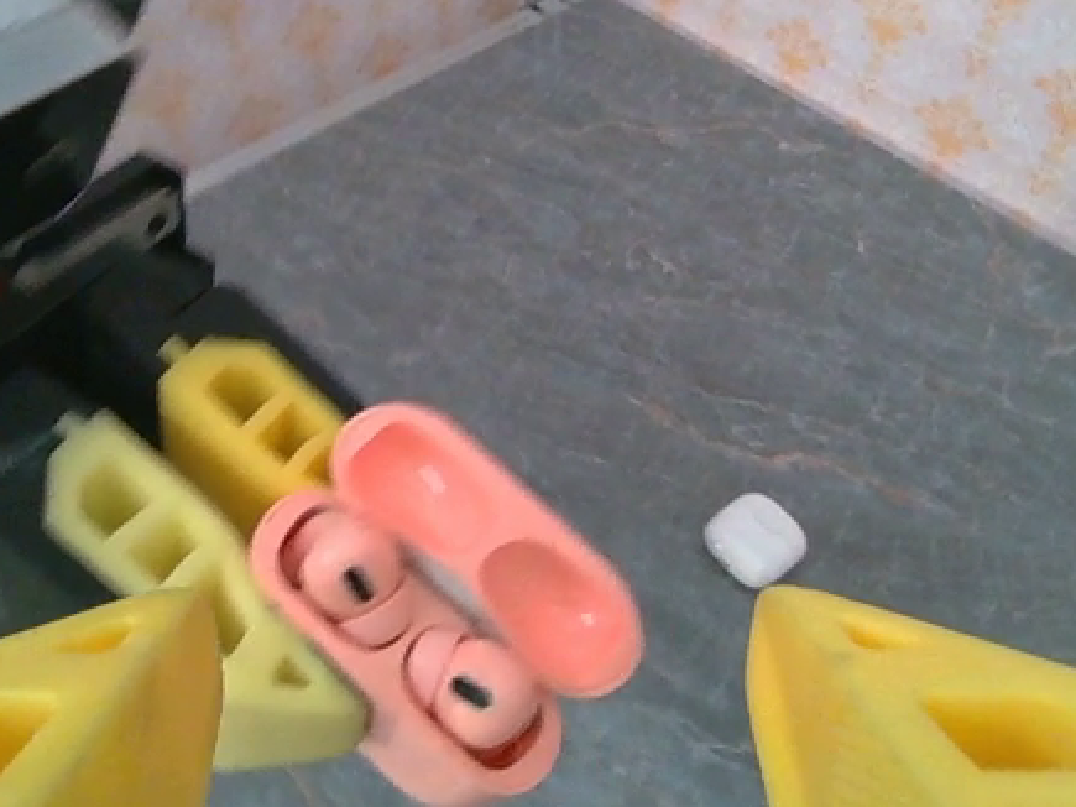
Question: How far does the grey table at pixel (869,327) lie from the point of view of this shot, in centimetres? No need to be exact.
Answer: 63 centimetres

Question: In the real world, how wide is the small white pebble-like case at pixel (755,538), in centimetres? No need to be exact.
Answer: 5 centimetres

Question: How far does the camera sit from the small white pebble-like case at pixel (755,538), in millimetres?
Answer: 507 millimetres

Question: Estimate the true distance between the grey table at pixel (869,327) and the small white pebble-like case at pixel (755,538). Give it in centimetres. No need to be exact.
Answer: 19 centimetres

